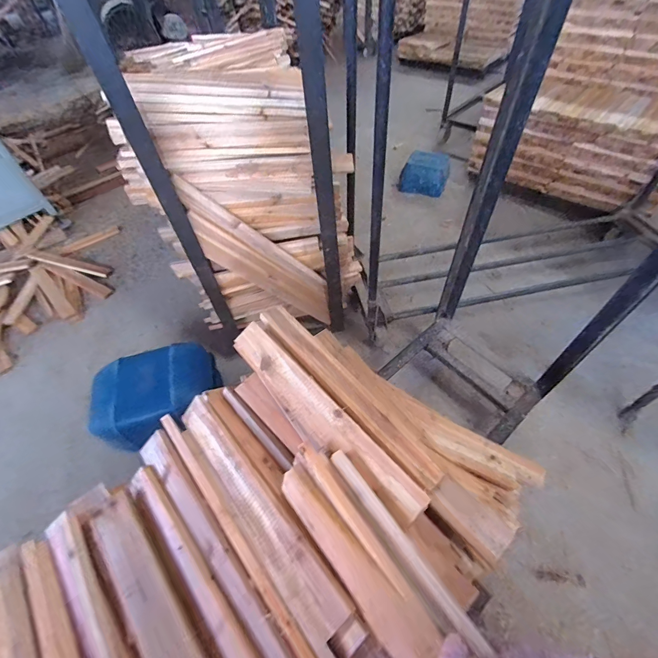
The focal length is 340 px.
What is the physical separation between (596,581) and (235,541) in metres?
1.13

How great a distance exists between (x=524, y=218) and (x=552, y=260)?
0.31 metres

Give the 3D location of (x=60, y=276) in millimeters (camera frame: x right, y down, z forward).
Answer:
(-1543, -302, 1968)

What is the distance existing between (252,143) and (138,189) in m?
0.34

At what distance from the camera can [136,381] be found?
1258 millimetres

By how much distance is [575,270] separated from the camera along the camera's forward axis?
5.714 feet

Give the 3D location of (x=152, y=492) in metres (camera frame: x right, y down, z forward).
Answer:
(-0.359, 0.333, 0.697)

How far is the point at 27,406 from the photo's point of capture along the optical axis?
1544mm

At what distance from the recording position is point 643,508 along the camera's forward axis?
1.13 m

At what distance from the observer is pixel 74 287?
1.93 m

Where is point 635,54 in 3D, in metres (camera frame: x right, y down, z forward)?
(1.512, -1.357, 1.690)

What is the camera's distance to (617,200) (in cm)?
175.9

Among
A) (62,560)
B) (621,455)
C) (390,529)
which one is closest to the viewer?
(390,529)

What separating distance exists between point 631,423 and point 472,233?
973 mm

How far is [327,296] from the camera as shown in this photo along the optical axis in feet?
4.33

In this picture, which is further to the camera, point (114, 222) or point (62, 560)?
point (114, 222)

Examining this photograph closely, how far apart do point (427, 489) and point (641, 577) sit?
101.9 cm

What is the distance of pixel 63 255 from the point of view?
208.4 cm

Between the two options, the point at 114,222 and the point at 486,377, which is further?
the point at 114,222

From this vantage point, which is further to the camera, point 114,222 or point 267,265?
point 114,222

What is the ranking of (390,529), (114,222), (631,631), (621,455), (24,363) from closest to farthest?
(390,529)
(631,631)
(621,455)
(24,363)
(114,222)

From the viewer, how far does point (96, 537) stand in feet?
2.06

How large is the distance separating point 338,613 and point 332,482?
6.75 inches
